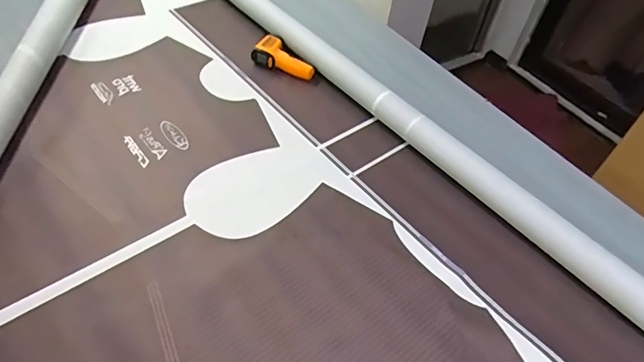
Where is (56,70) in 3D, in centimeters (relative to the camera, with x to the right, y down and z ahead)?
(-55.2, -23.0, 95.6)

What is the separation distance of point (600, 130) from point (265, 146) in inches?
72.99

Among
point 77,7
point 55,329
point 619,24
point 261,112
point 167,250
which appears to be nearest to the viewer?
point 55,329

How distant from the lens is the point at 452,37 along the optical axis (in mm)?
2307

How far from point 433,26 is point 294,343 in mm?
1917

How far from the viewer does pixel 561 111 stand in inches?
82.00

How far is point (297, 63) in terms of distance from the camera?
100.2 cm

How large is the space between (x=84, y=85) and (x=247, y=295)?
1.874 ft

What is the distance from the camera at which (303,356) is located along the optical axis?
23.98 inches

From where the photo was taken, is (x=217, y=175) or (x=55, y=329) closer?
(x=55, y=329)

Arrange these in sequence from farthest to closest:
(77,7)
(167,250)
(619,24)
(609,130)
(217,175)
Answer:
(619,24), (609,130), (77,7), (217,175), (167,250)

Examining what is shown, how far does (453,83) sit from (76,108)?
2.529 ft

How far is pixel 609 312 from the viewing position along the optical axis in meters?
0.69

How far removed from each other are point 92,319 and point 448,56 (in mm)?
2214

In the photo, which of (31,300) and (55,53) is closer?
(31,300)

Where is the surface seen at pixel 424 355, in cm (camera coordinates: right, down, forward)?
(13.8, 23.5, 62.1)

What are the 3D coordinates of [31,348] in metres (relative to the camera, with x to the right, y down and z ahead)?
(-0.363, 0.209, 0.575)

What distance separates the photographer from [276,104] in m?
0.95

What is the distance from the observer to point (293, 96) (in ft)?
3.17

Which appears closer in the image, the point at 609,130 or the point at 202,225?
the point at 202,225

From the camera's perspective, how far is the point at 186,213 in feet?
2.41

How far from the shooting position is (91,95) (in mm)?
893

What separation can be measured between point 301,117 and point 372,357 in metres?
0.49
